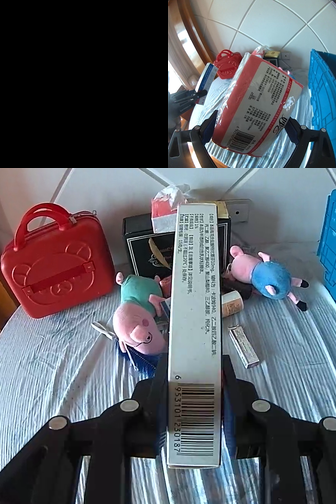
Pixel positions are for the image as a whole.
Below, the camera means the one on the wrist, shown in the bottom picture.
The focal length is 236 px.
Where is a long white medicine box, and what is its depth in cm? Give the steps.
Position in the image: (196, 326)
Edges: (169, 335), (221, 336)
Apparent size = √((221 - 169)² + (336 - 335)²) = 52 px
Real size ≈ 2.2 cm
Depth = focal length · real size / apparent size = 236 · 2.2 / 52 = 10.0 cm
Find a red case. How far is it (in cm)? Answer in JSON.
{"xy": [57, 272], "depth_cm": 52.7}
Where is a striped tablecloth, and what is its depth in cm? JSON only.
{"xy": [47, 379], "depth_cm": 47.3}
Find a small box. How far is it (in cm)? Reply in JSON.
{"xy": [244, 347], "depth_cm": 50.1}
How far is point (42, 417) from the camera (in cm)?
40.3
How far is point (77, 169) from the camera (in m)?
0.529
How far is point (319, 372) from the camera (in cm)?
45.7
